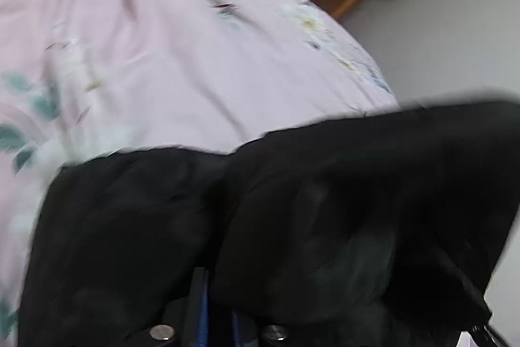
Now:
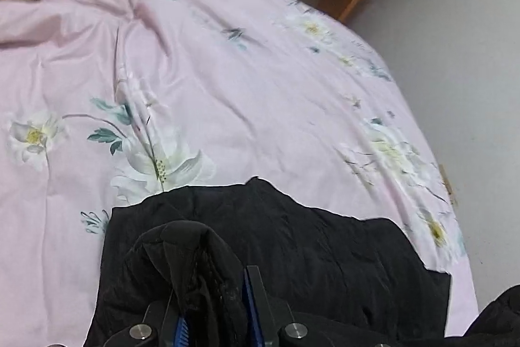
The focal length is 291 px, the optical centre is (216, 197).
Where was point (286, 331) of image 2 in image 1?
on the gripper
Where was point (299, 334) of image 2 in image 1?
on the gripper
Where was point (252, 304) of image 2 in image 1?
on the gripper
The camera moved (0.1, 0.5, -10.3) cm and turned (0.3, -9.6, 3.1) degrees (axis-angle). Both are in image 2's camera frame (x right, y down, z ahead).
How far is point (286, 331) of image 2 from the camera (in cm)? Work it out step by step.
Match in image 1: it moves with the camera, so can't triangulate
Depth ≈ 7.4 cm
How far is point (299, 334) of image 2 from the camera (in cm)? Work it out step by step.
Match in image 1: it moves with the camera, so can't triangulate
Depth ≈ 7.2 cm
